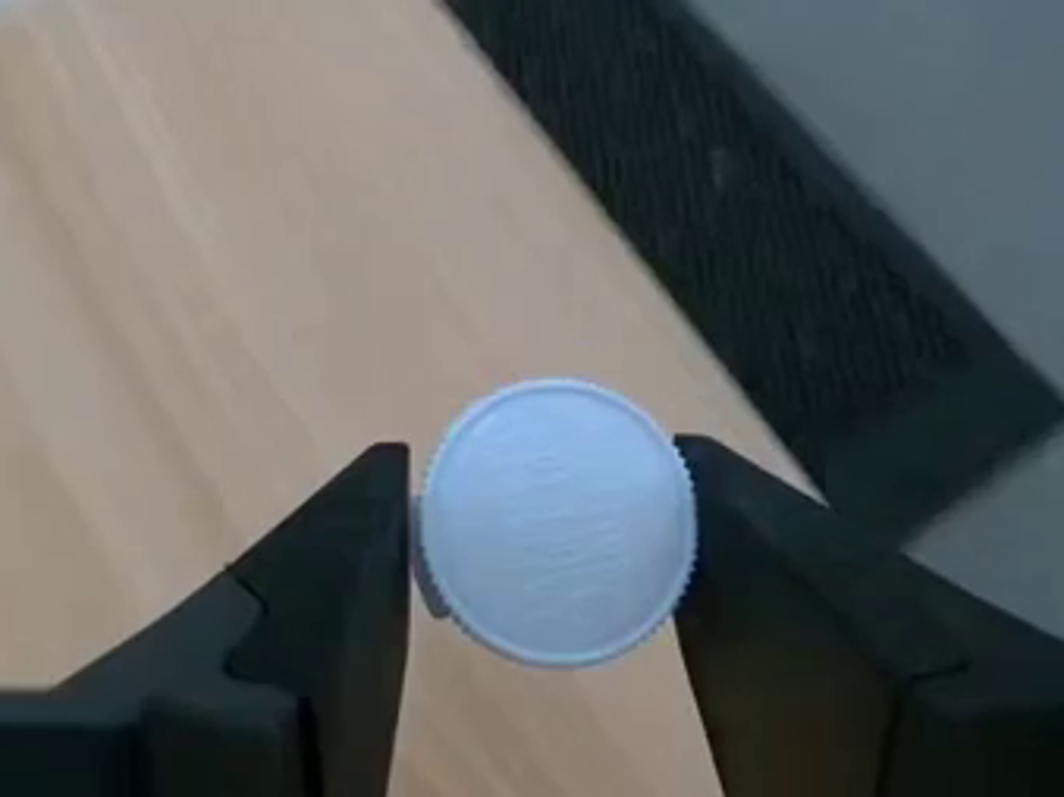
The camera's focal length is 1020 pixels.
Edge to edge, the white cap at (560,497) spans 2.4 centimetres.
